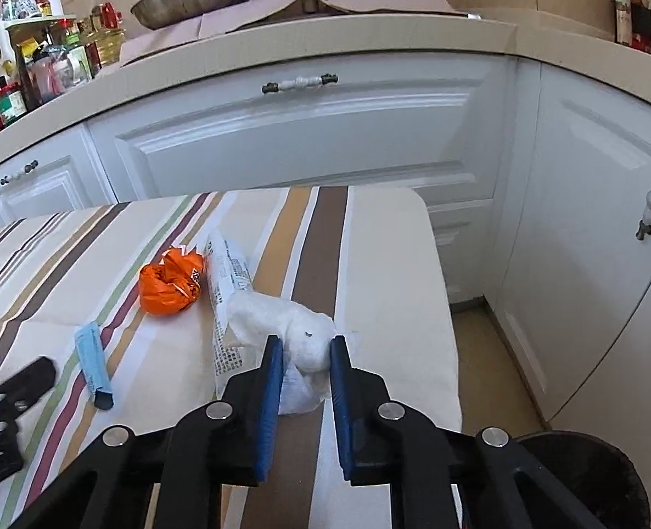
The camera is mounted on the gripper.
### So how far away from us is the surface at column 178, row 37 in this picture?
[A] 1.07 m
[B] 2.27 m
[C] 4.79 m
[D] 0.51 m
D

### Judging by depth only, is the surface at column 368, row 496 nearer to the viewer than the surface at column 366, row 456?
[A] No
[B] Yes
A

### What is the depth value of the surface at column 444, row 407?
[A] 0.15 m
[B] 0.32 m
A

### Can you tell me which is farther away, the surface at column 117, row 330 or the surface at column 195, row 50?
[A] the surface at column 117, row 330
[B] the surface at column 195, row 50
B

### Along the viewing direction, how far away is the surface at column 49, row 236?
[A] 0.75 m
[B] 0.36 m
B

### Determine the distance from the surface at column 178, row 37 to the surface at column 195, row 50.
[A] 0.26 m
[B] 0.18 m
B

